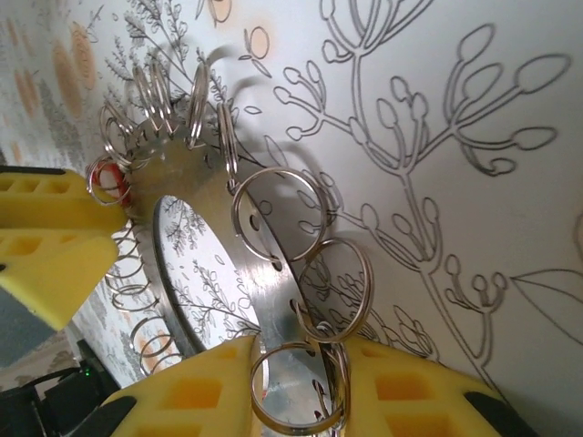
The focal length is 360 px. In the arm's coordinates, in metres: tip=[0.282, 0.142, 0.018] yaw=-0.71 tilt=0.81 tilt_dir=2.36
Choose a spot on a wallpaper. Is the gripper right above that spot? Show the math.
Wallpaper: pixel (432, 113)
Going straight down, the gripper lands at: (309, 345)
Offset right in the image ≈ 0.025 m
Offset up in the image ≈ 0.062 m
Image right, in the arm's axes = (cos(yaw), sin(yaw)) = (cos(-0.71), sin(-0.71)) = (0.758, -0.652)
Image up, in the arm's axes = (-sin(yaw), cos(yaw)) = (0.652, 0.758)
Move = offset right × image right + offset up × image up = 0.025 × (0.758, -0.652) + 0.062 × (0.652, 0.758) = (0.059, 0.031) m
Goal = tip + move = (0.282, 0.142) + (0.059, 0.031) = (0.341, 0.173) m
Distance to move = √(0.059² + 0.031²) = 0.067 m
Lined up (within 0.02 m)? 0.067 ≥ 0.02, so no
